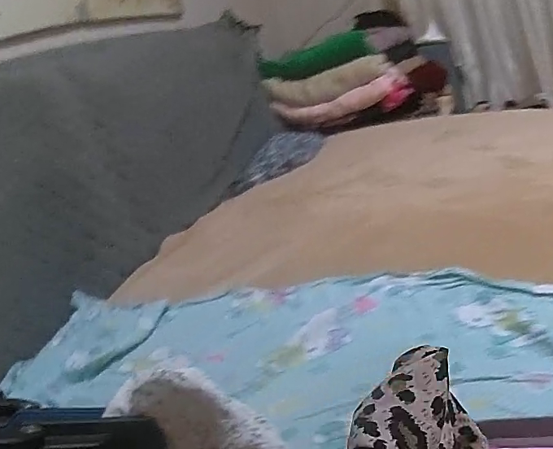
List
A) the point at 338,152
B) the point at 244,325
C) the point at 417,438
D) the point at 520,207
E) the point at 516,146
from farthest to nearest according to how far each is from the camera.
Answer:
the point at 338,152 → the point at 516,146 → the point at 520,207 → the point at 244,325 → the point at 417,438

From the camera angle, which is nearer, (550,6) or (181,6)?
(181,6)

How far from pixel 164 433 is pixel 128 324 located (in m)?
0.664

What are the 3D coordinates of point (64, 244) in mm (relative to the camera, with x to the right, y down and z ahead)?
(-439, 17, 978)

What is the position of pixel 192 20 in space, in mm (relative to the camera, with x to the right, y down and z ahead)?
(-395, -882, 2026)

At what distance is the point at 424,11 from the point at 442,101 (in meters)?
0.663

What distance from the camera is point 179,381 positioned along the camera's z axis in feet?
0.514

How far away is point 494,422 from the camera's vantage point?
12.89 inches

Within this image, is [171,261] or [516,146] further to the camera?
[516,146]

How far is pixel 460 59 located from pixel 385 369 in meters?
2.497

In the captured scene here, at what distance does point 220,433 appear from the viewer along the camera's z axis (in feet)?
0.495

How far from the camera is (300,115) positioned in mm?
1993

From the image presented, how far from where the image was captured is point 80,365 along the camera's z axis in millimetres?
669

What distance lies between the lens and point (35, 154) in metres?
0.976

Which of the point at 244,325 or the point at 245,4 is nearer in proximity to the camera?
the point at 244,325

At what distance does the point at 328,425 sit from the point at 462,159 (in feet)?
2.884

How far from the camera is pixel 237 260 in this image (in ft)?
3.005

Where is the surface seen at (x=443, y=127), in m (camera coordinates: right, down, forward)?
(0.520, -0.333, 1.561)

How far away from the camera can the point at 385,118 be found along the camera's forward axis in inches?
75.89

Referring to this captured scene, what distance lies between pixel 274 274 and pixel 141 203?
542 mm

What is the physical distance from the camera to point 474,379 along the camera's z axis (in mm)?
433

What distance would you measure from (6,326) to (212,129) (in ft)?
3.070

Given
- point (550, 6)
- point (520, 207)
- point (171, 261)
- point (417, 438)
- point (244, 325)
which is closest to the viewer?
point (417, 438)
